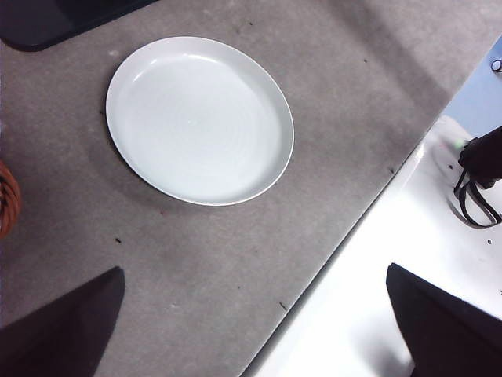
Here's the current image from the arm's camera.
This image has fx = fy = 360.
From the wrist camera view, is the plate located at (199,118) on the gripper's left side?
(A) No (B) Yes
(B) Yes
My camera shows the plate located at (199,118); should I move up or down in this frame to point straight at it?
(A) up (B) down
(A) up
